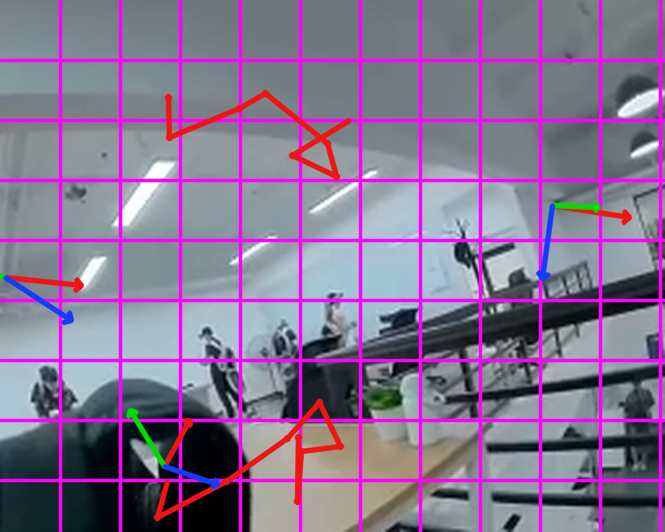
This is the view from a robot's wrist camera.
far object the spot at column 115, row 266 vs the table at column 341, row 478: The spot at column 115, row 266
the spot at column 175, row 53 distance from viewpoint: 5 ft
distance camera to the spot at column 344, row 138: 9 ft
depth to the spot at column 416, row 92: 11 ft
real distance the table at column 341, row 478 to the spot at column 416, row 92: 11 ft
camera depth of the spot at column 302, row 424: 5 ft
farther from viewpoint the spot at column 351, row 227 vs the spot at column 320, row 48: The spot at column 351, row 227
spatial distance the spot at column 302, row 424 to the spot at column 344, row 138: 6 ft
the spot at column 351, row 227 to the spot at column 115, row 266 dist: 13 ft
